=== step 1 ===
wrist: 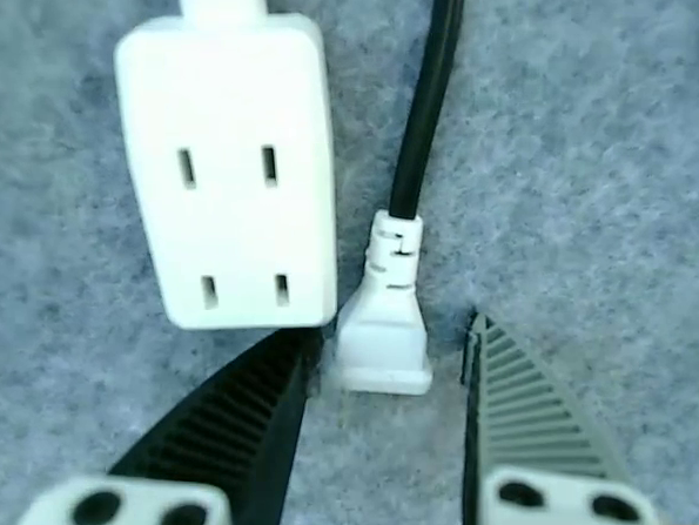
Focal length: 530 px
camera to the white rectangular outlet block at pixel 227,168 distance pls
8 cm.
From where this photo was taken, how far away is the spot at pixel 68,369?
12 cm.
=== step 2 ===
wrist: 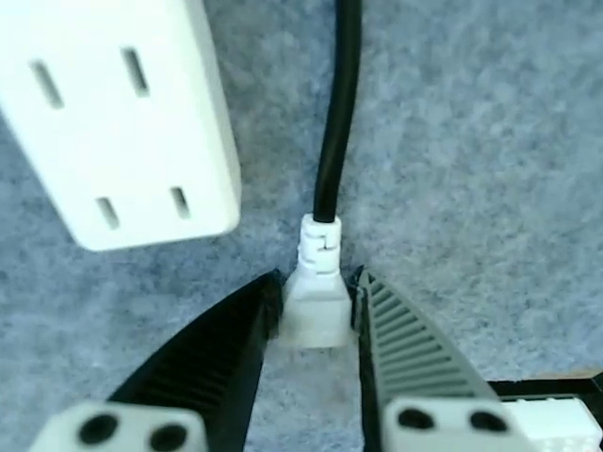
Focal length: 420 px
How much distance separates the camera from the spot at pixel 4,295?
11 cm.
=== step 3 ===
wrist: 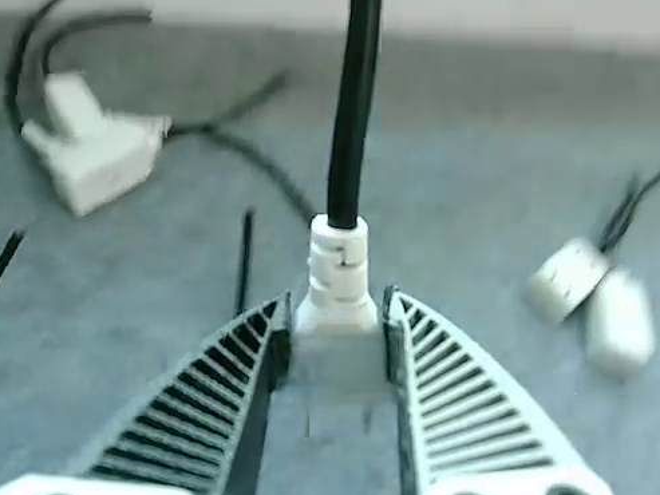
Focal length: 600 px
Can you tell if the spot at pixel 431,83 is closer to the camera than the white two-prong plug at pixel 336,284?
No.
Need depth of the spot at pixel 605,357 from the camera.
35 cm.
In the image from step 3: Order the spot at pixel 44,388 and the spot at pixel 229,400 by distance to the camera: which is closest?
The spot at pixel 229,400.
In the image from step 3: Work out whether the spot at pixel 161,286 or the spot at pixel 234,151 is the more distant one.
The spot at pixel 234,151.
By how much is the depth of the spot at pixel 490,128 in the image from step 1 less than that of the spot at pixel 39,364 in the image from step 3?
18 cm.
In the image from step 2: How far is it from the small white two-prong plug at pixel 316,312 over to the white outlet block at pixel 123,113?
7 cm.
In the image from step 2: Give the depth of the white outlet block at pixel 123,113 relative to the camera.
6 cm.
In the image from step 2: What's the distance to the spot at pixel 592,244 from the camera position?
13 cm.
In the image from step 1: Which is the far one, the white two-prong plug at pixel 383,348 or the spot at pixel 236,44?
The white two-prong plug at pixel 383,348.
